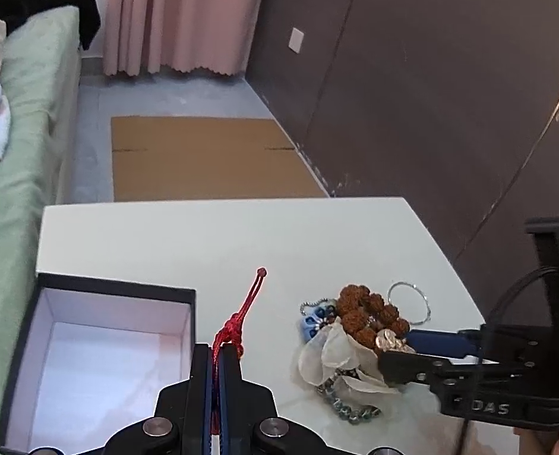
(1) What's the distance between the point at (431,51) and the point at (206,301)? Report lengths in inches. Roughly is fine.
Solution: 33 inches
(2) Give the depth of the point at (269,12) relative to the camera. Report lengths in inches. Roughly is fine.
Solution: 58 inches
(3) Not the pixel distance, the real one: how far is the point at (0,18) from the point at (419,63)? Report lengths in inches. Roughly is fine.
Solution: 44 inches
